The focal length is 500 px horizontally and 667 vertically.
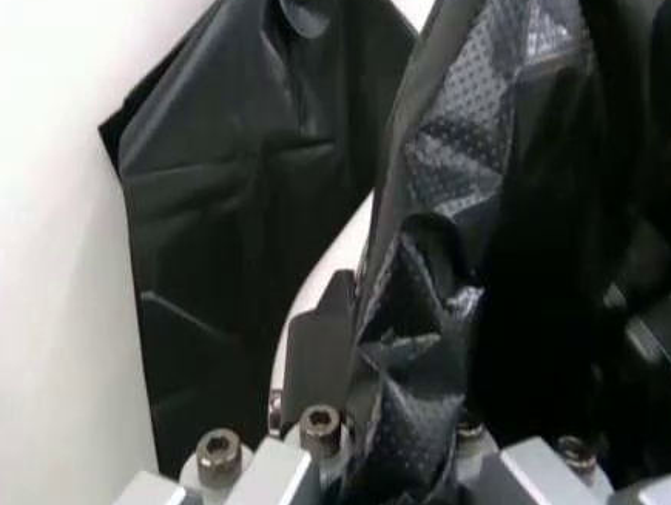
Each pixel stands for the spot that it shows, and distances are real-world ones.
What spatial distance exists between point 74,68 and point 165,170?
0.280 feet

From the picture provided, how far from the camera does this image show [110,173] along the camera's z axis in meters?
0.364

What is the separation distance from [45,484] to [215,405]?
139 millimetres

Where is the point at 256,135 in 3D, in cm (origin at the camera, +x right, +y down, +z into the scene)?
(-5.8, -6.4, 37.2)

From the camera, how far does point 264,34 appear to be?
0.368 meters

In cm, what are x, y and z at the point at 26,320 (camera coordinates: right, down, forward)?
(-22.3, 3.7, 35.0)

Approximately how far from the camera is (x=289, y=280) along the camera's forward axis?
402 millimetres

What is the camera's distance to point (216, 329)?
0.374m

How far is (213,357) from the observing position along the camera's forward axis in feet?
1.233

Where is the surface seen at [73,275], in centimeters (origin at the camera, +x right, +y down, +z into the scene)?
(-19.3, 1.3, 36.1)

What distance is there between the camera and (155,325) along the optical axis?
0.345 metres

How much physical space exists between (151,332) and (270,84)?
0.160 metres

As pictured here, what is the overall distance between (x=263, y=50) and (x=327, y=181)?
8.9 cm

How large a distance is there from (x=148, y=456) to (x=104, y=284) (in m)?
0.115

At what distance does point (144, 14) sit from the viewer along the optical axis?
36.2 cm

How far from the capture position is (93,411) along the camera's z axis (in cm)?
37.9

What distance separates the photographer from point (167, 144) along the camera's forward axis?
339mm

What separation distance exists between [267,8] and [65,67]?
0.143 m
